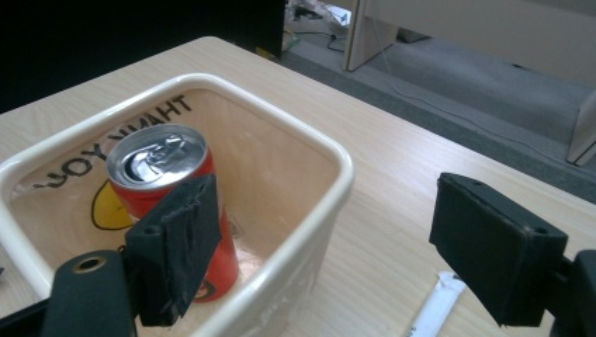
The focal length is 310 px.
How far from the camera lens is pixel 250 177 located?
269 millimetres

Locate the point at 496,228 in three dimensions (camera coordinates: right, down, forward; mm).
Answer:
(47, 14, 71)

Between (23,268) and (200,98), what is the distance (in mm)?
158

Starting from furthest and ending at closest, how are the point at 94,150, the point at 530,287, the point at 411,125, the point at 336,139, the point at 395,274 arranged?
1. the point at 411,125
2. the point at 336,139
3. the point at 395,274
4. the point at 94,150
5. the point at 530,287

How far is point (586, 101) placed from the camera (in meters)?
1.68

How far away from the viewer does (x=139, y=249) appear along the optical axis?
0.06 meters

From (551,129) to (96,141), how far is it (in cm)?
203.2

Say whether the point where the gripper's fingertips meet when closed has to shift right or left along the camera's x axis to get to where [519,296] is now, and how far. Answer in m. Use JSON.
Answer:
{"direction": "right", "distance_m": 0.041}

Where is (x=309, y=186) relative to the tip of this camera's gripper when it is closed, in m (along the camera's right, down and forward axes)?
(0.001, 0.004, 0.115)

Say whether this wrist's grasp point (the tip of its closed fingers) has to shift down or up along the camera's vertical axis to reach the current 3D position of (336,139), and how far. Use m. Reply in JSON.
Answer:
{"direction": "up", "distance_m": 0.049}

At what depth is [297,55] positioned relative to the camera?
6.434ft

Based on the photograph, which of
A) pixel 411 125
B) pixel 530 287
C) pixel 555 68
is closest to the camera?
pixel 530 287

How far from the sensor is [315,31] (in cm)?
222.5

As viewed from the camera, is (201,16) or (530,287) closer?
(530,287)

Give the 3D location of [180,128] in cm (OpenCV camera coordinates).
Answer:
(-6.8, -2.4, 17.8)

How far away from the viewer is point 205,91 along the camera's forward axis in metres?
0.24

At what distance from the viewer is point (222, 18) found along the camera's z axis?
4.038 ft

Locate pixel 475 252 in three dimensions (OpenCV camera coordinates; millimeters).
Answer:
(46, 21, 78)

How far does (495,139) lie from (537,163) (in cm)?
20.6

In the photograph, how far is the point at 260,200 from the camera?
11.12 inches

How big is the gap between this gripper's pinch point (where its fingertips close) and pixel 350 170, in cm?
7.1

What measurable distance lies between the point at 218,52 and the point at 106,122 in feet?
1.38

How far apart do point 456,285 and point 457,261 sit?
9.41 inches

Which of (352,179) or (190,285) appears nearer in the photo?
(190,285)

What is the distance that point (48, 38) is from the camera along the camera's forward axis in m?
0.74

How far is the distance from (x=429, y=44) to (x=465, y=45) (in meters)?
0.84

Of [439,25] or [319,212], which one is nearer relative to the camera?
[319,212]
